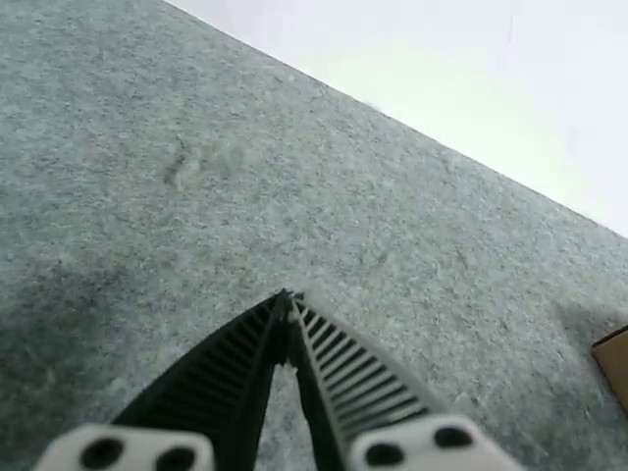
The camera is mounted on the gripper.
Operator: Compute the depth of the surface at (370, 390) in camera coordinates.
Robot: 91 millimetres
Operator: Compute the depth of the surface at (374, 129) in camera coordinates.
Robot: 412 millimetres
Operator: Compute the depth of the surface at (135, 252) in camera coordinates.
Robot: 224 millimetres
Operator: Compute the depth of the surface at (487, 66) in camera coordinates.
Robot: 397 millimetres
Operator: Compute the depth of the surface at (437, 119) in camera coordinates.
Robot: 438 millimetres
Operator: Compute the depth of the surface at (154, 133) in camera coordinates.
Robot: 287 millimetres
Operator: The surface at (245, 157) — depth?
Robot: 309 millimetres
